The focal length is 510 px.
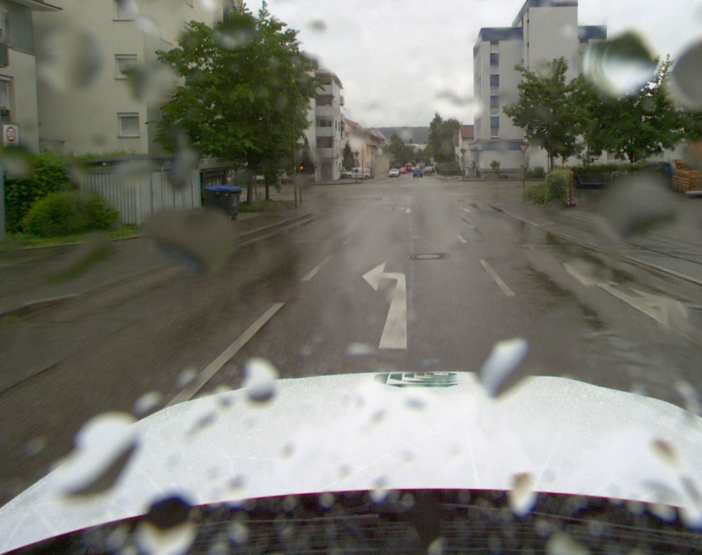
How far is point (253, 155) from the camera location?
24578 millimetres

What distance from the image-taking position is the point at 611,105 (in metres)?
32.7

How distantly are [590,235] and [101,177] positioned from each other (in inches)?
588

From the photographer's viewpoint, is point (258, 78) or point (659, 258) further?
point (258, 78)

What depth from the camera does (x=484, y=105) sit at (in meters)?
63.3

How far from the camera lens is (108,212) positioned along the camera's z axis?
48.4ft

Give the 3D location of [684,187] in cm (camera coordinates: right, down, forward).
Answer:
(1766, -454, 2477)

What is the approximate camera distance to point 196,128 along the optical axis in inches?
914

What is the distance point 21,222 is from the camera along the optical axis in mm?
15471

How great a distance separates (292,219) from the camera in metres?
20.5

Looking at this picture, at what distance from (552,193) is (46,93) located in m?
24.1

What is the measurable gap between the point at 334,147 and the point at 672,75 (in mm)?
42498

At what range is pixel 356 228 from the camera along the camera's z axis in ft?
53.6

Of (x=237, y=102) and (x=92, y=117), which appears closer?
(x=237, y=102)

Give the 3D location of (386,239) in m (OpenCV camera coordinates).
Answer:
(0.93, -0.97, 12.85)

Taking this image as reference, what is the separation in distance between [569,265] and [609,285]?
1.63 meters

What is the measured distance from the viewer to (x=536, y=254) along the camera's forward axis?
33.4ft

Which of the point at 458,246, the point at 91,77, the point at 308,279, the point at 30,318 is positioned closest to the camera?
the point at 30,318

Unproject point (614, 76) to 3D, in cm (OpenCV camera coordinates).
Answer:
(1887, -1394, 3274)

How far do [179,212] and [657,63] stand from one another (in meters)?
32.5

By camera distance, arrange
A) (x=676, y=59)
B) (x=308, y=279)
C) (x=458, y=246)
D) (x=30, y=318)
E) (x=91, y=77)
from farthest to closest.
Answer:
(x=676, y=59), (x=91, y=77), (x=458, y=246), (x=308, y=279), (x=30, y=318)

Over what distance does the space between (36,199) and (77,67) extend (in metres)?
12.1
